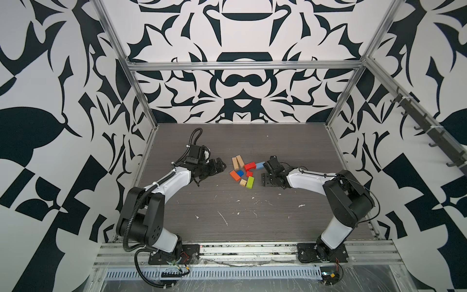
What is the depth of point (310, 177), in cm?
59.3
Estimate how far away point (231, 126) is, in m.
1.28
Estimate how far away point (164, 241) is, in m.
0.58
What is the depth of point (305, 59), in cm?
95.2
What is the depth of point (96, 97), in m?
0.76
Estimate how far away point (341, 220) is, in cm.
50.1
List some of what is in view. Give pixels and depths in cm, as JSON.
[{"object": "lime green wood block", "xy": [250, 180], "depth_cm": 95.6}, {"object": "orange wood block", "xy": [232, 173], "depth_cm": 99.5}, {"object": "red arch wood block", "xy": [250, 166], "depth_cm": 99.9}, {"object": "aluminium base rail", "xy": [213, 253], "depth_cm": 76.3}, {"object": "small green circuit board", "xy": [330, 276], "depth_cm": 71.2}, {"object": "white slotted cable duct", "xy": [267, 272], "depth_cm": 71.9}]
